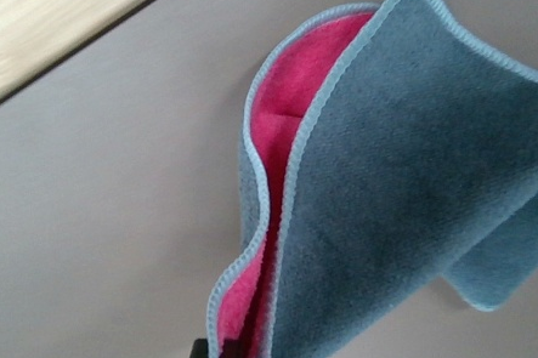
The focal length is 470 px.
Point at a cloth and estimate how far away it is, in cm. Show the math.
Pixel: (411, 155)
Edges: (318, 15), (420, 286)
Apparent size = √((420 - 318)² + (286 - 15)²) = 290 px
Actual size ≈ 12.6 cm
Depth = focal length × actual size / apparent size = 470 × 12.6 / 290 = 20.4 cm
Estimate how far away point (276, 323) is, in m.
0.190
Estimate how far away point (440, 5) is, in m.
0.206
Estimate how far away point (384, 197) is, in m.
0.205
